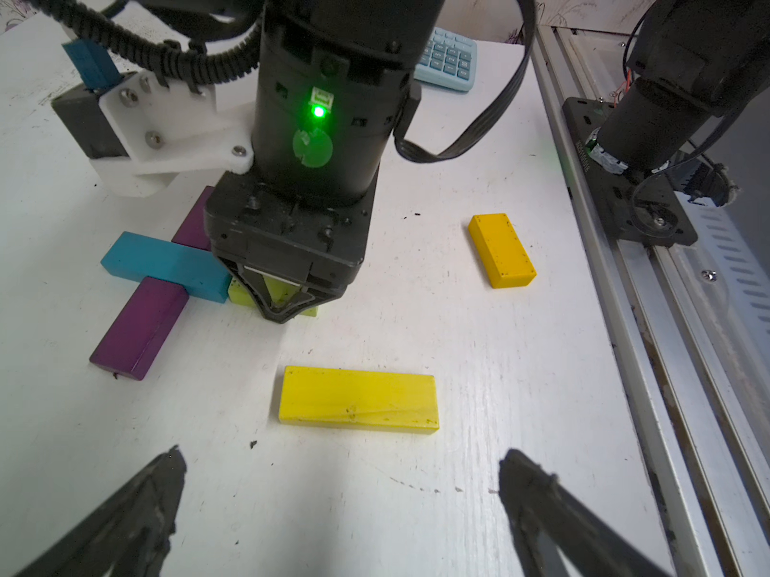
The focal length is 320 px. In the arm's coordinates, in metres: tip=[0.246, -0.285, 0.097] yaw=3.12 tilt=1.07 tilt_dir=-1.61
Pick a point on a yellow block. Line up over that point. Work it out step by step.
Yellow block: at (328, 397)
Where the gripper would land: (336, 490)
Offset right in the image ~ -0.006 m
Offset up in the image ~ 0.042 m
Image right, in the arm's axes = (cos(yaw), sin(yaw)) = (cos(3.12), sin(3.12)) = (-1.000, 0.022)
Image up, in the arm's axes = (-sin(yaw), cos(yaw)) = (-0.022, -1.000)
Move = offset right * image right + offset up * image up = -0.006 * (-1.000, 0.022) + 0.042 * (-0.022, -1.000) = (0.005, -0.042) m
Goal = tip + move = (0.246, -0.285) + (0.005, -0.042) = (0.251, -0.327) m
Distance to move = sqrt(0.005**2 + (-0.042)**2) = 0.042 m
Lined up before the move (within 0.02 m)? 0.042 >= 0.02, so no
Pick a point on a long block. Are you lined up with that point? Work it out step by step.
Long block: at (126, 351)
Where the gripper would land: (336, 490)
Offset right in the image ~ -0.126 m
Offset up in the image ~ 0.066 m
Image right, in the arm's axes = (cos(yaw), sin(yaw)) = (cos(3.12), sin(3.12)) = (-1.000, 0.022)
Image up, in the arm's axes = (-sin(yaw), cos(yaw)) = (-0.022, -1.000)
Move = offset right * image right + offset up * image up = -0.126 * (-1.000, 0.022) + 0.066 * (-0.022, -1.000) = (0.125, -0.069) m
Goal = tip + move = (0.246, -0.285) + (0.125, -0.069) = (0.371, -0.354) m
Distance to move = sqrt(0.125**2 + (-0.069)**2) = 0.143 m
Lined up (within 0.02 m)? 0.143 >= 0.02, so no
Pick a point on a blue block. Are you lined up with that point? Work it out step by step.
Blue block: at (139, 257)
Where the gripper would land: (336, 490)
Offset right in the image ~ -0.141 m
Offset up in the image ~ 0.132 m
Image right, in the arm's axes = (cos(yaw), sin(yaw)) = (cos(3.12), sin(3.12)) = (-1.000, 0.022)
Image up, in the arm's axes = (-sin(yaw), cos(yaw)) = (-0.022, -1.000)
Move = offset right * image right + offset up * image up = -0.141 * (-1.000, 0.022) + 0.132 * (-0.022, -1.000) = (0.138, -0.135) m
Goal = tip + move = (0.246, -0.285) + (0.138, -0.135) = (0.384, -0.420) m
Distance to move = sqrt(0.138**2 + (-0.135)**2) = 0.193 m
Lined up (within 0.02 m)? 0.193 >= 0.02, so no
